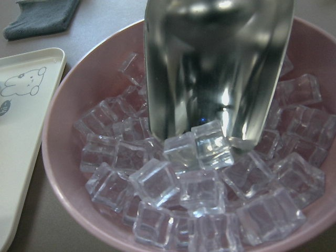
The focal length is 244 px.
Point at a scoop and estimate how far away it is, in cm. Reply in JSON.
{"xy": [214, 67], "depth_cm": 16.1}
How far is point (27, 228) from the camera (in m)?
0.226
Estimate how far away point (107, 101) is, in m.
0.217
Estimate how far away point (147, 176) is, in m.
0.167
